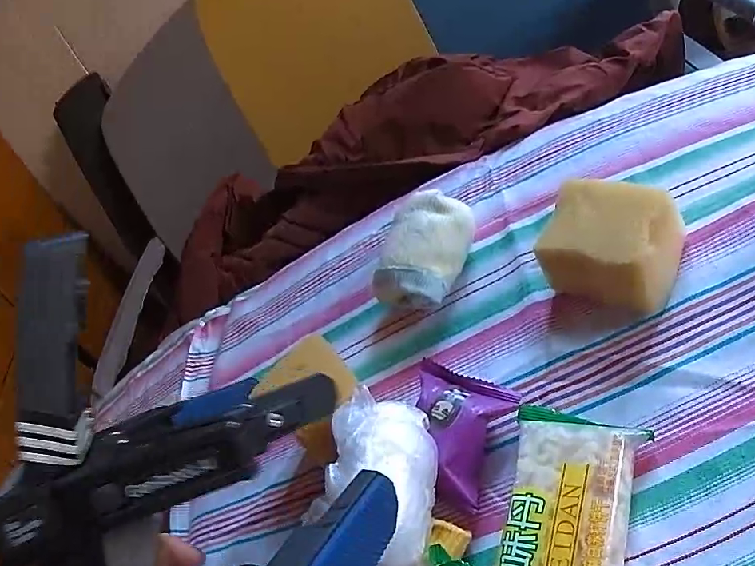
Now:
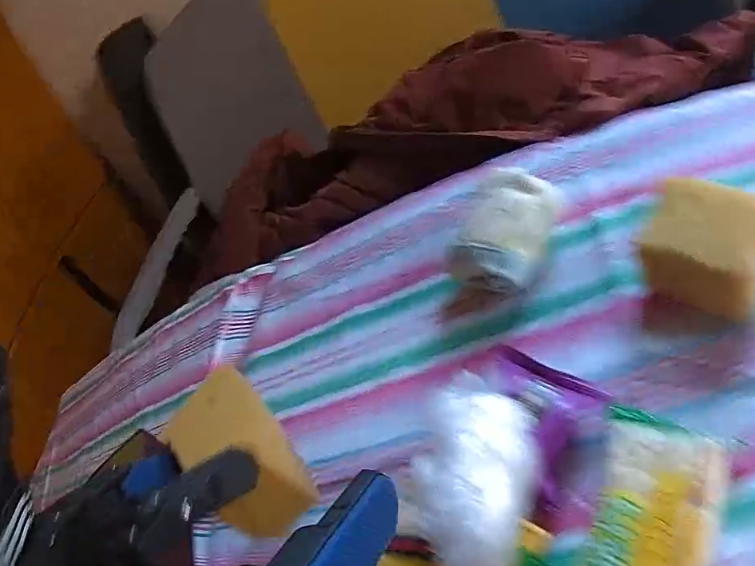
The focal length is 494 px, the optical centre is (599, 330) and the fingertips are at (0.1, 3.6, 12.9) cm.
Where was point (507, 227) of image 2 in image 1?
[422, 247]
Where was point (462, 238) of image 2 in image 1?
[383, 263]
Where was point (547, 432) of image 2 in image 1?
[465, 437]
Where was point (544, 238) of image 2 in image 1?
[462, 254]
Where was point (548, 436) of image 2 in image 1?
[466, 441]
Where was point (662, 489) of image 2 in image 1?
[569, 483]
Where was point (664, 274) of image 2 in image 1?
[565, 276]
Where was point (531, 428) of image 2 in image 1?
[446, 435]
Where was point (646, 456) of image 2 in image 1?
[555, 452]
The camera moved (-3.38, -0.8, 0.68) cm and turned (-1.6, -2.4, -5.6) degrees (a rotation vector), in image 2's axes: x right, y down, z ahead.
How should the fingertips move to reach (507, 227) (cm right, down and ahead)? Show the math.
Same point in image 1: (422, 247)
Lens distortion: too large to triangulate
Depth ≈ 26.0 cm
Right of the camera ≈ -5.0 cm
Down from the camera ≈ -5.6 cm
Offset = (right, down, depth) − fingertips = (-5.0, -5.6, 26.0) − (0.1, 3.6, 12.9) = (-5.1, -9.2, 13.1) cm
Would closing now pinch that exact spot? no
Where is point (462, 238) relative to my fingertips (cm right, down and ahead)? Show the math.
Same point in image 1: (383, 263)
Lens distortion: too large to triangulate
Depth ≈ 26.3 cm
Right of the camera ≈ -7.6 cm
Down from the camera ≈ -5.1 cm
Offset = (right, down, depth) − fingertips = (-7.6, -5.1, 26.3) − (0.1, 3.6, 12.9) = (-7.7, -8.7, 13.4) cm
Would closing now pinch that exact spot? no
